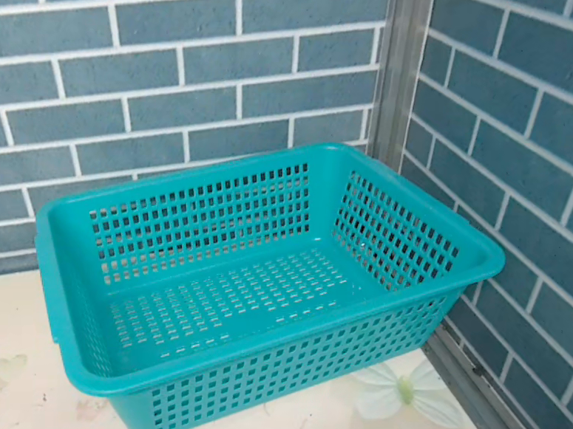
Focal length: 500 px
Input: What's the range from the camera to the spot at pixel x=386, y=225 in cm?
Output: 54.1 centimeters
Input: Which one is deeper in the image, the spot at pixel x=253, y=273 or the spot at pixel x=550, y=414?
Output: the spot at pixel x=253, y=273
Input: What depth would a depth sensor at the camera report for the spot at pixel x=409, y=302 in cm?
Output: 38.3 centimeters
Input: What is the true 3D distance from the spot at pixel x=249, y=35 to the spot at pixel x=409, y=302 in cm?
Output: 31.1 centimeters
